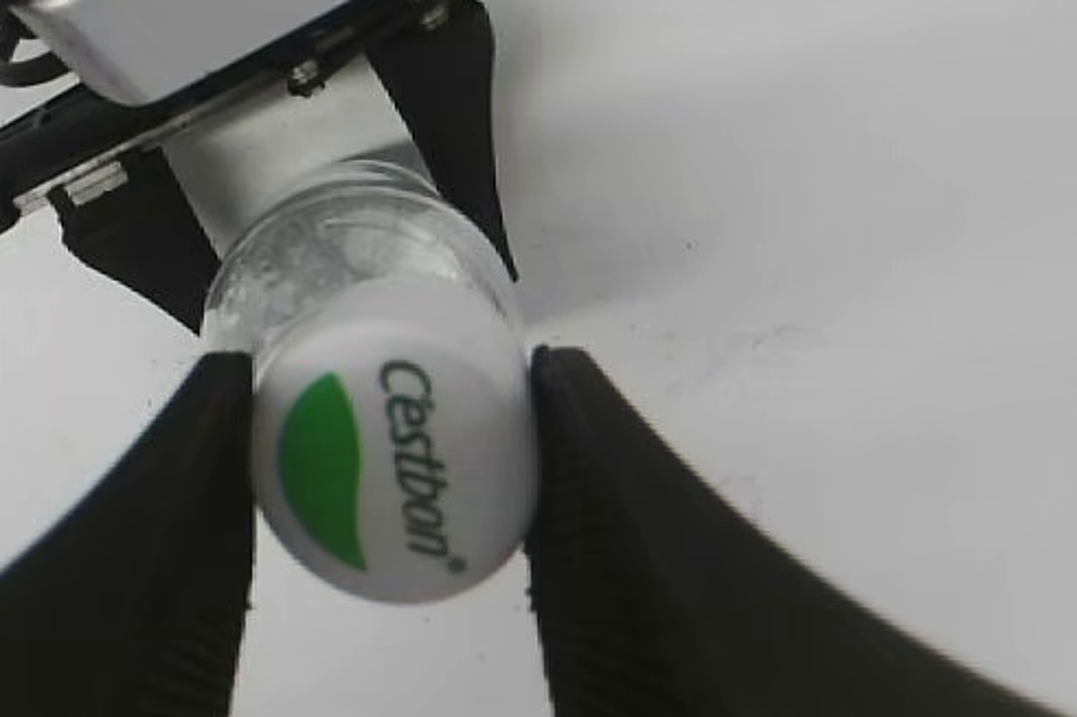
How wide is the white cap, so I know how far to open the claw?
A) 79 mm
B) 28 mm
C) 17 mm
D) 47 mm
B
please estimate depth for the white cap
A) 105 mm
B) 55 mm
A
